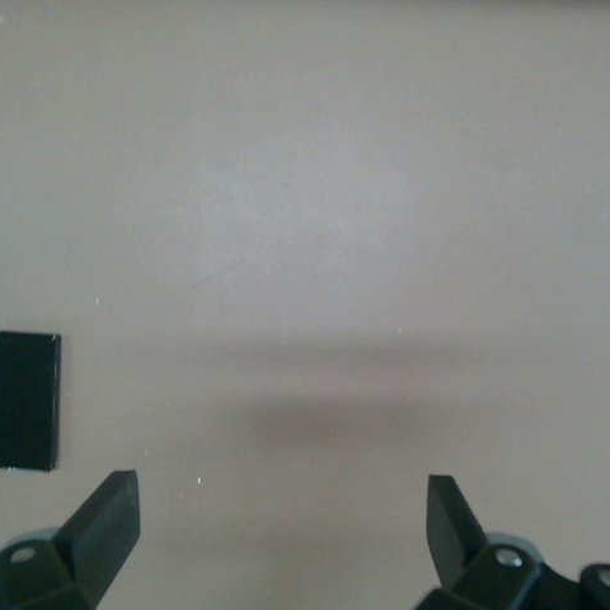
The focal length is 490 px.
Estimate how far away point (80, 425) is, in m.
0.561
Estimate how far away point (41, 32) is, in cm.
52.6
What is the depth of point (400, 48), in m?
0.534
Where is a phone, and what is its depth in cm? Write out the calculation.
Location: (26, 400)
Endpoints: (23, 468), (27, 331)
Apparent span = √((27 − 23)² + (468 − 331)²) = 137 px
Real span ≈ 15.7 cm
Distance from the camera = focal length × real span ÷ apparent span = 490 × 15.7 ÷ 137 = 56.2 cm
